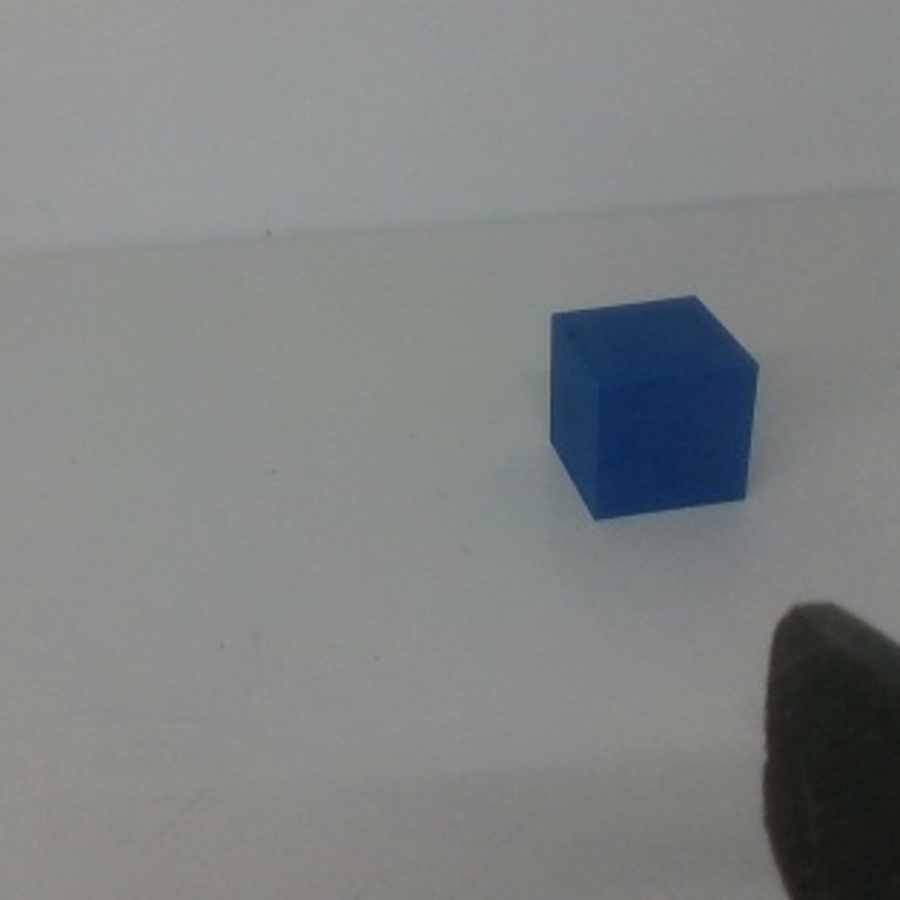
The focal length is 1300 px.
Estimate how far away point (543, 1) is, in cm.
58.6
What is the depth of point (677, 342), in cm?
40.7
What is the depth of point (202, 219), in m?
0.633
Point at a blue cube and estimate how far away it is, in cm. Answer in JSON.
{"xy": [654, 405], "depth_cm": 39.6}
